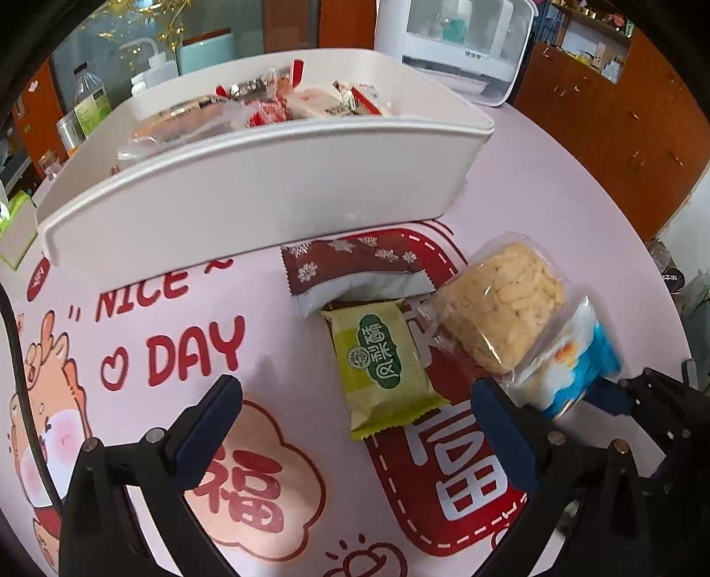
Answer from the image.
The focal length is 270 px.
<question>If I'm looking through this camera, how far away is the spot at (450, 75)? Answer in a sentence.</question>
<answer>The spot at (450, 75) sits about 0.324 m away.</answer>
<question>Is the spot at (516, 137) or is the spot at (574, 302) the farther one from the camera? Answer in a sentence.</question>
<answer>That would be the spot at (516, 137).</answer>
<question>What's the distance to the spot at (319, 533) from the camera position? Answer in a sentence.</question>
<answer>I'd estimate 0.097 m.</answer>
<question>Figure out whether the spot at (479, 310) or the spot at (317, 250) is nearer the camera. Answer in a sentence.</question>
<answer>That would be the spot at (479, 310).</answer>
